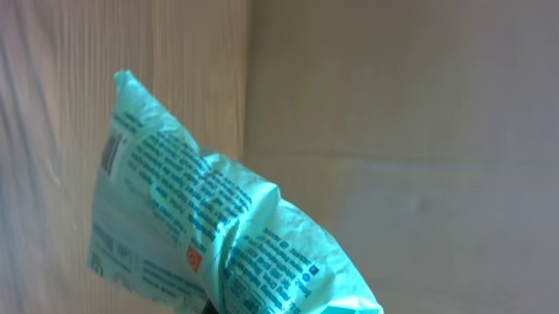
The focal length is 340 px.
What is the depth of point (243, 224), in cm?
8.8
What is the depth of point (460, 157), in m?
0.348
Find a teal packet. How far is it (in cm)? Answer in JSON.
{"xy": [202, 237], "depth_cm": 8.7}
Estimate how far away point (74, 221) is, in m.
0.269
